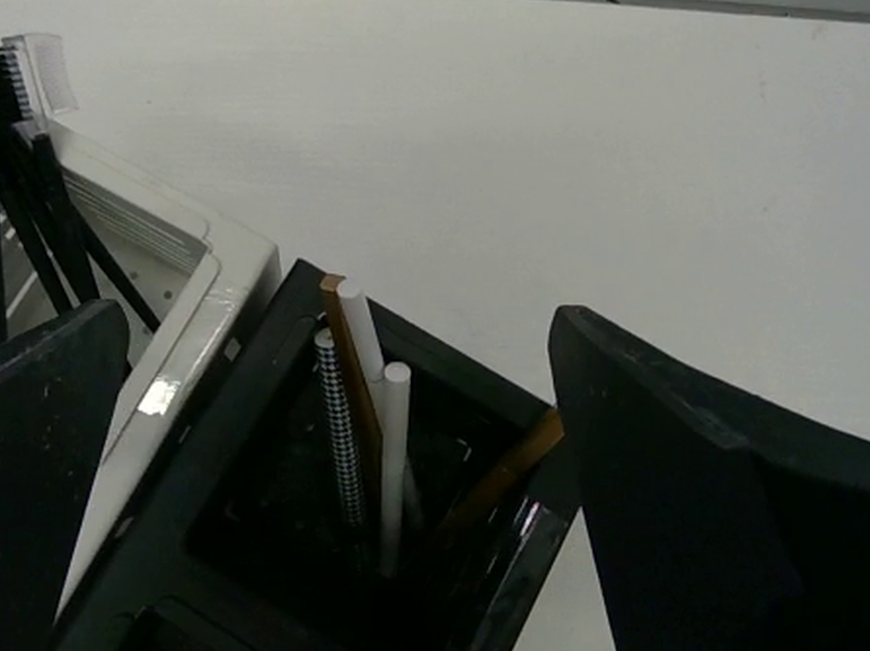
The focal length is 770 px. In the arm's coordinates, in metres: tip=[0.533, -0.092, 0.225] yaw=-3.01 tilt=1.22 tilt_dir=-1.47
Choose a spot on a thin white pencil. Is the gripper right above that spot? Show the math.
Thin white pencil: at (397, 386)
Spot straight below the gripper: (321, 382)
Offset right in the image ≈ 0.022 m
Offset up in the image ≈ -0.002 m
Image right, in the arm's axes = (cos(yaw), sin(yaw)) = (cos(-3.01), sin(-3.01)) = (-0.991, -0.131)
Image up, in the arm's axes = (-sin(yaw), cos(yaw)) = (0.131, -0.991)
Move = offset right × image right + offset up × image up = 0.022 × (-0.991, -0.131) + (-0.002) × (0.131, -0.991) = (-0.022, -0.001) m
Target = tip + move = (0.533, -0.092) + (-0.022, -0.001) = (0.511, -0.093) m
Distance to move = √((-0.022)² + (-0.001)²) = 0.022 m
Lined up (within 0.02 m)? 0.022 ≥ 0.02, so no
